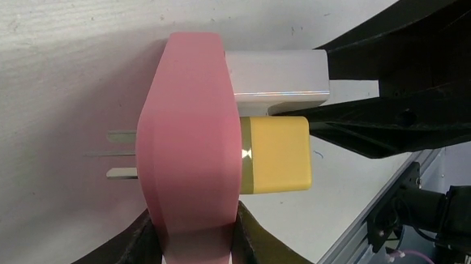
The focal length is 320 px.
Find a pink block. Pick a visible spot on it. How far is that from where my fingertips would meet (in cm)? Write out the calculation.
Where the fingertips would meet: at (199, 203), depth ≈ 14.8 cm
Pink block: at (189, 142), depth ≈ 9.3 cm
Forward = object depth - fingertip depth = 9.3 - 14.8 = -5.5 cm
Right of the fingertips ≈ 0.0 cm
Down from the fingertips ≈ -2.7 cm
Total distance = √(forward² + right² + down²) = √((-5.5)² + 0.0² + (-2.7)²) = 6.1 cm
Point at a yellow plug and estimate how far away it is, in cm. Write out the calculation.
Location: (275, 141)
Edges: (276, 117), (276, 191)
Size in the image = 191 - 117 = 74 px
Physical size ≈ 3.8 cm
Depth = focal length · physical size / size in the image = 320 · 3.8 / 74 = 16.4 cm
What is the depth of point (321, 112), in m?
0.184
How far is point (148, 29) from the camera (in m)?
0.190
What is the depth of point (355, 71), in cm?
20.7
